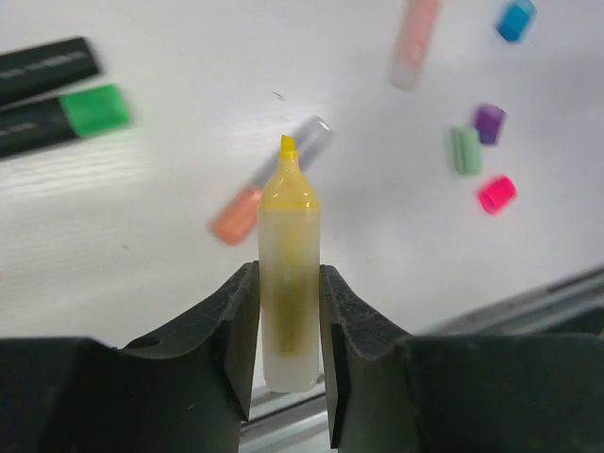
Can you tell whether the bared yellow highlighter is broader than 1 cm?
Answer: yes
